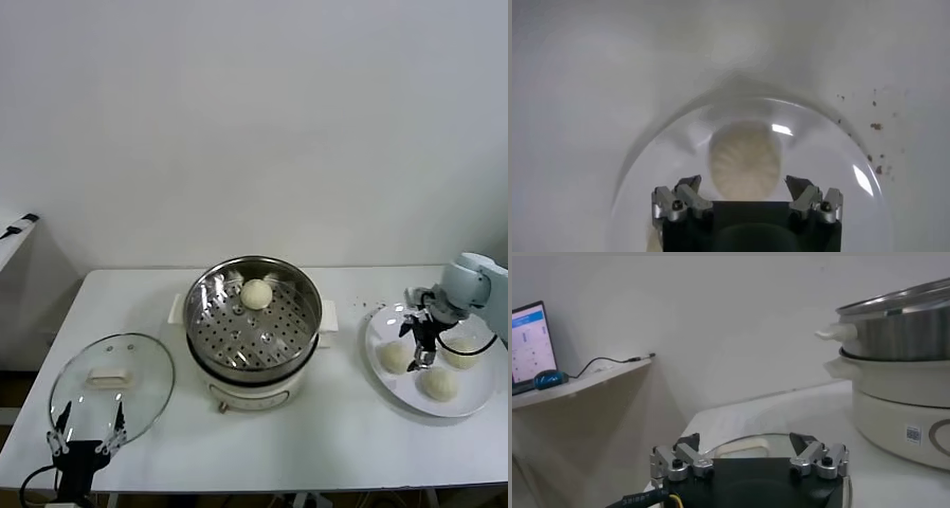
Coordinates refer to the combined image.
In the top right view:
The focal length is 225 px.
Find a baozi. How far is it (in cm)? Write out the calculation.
Location: (744, 161)
Edge pixels: (708, 160), (780, 160)
Size in pixels = 780 - 708 = 72 px
True size ≈ 8.5 cm
Depth = focal length × true size / size in pixels = 225 × 8.5 / 72 = 26.6 cm
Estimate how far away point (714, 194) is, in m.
0.261
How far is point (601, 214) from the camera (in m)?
0.253
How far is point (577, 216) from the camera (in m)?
0.251
